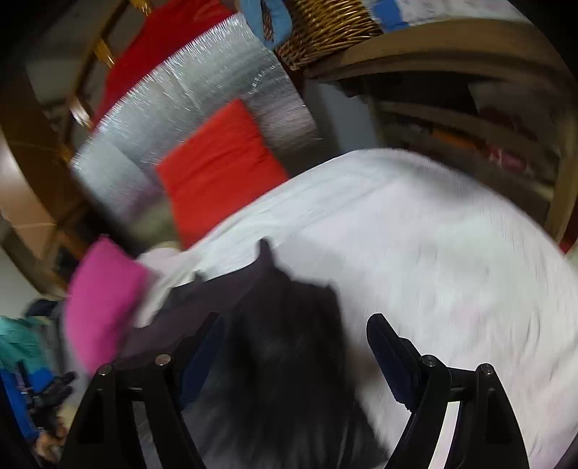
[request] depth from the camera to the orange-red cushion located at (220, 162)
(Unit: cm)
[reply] 62.0 centimetres
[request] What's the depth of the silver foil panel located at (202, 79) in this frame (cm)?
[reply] 53.9 centimetres
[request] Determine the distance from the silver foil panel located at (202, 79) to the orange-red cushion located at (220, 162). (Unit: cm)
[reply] 33.7 centimetres
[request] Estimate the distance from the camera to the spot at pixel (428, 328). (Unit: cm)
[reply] 17.7 centimetres
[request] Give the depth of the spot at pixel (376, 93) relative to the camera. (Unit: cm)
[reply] 61.4 centimetres
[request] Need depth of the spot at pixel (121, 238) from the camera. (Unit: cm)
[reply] 86.1 centimetres
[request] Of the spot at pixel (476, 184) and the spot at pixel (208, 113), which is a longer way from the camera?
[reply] The spot at pixel (208, 113)
